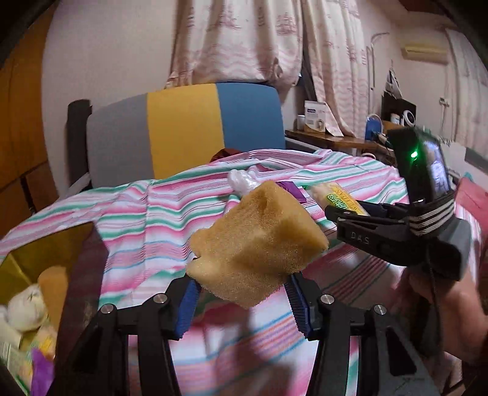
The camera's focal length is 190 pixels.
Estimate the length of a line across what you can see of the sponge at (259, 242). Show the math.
Actual size ≈ 6.8 cm
Opposite edges: (202, 287), (304, 207)
Size in the image = √((304 - 202)² + (287 - 207)²) = 130 px
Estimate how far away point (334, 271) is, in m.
0.187
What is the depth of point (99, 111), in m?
0.676
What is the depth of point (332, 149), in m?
0.945
